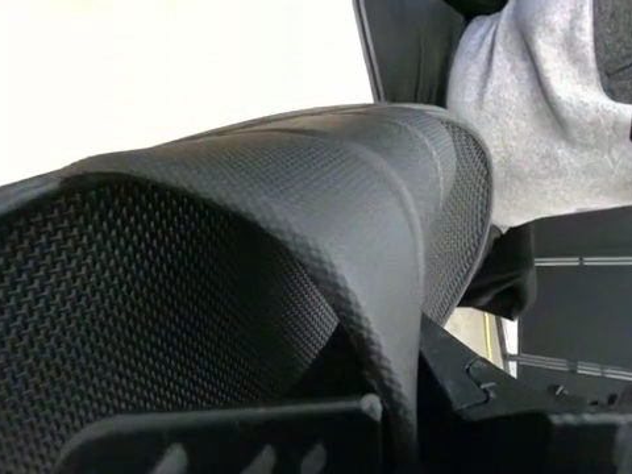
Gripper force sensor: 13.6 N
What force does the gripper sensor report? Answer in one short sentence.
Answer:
The gripper force sensor reads 13.6 N.
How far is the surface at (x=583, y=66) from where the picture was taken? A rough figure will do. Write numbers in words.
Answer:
sixty-nine centimetres
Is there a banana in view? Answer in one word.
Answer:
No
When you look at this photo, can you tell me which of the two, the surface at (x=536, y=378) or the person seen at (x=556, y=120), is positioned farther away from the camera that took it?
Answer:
the surface at (x=536, y=378)
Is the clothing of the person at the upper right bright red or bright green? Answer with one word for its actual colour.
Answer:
Grey
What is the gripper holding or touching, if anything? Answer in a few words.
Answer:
A bent, black textured sheet
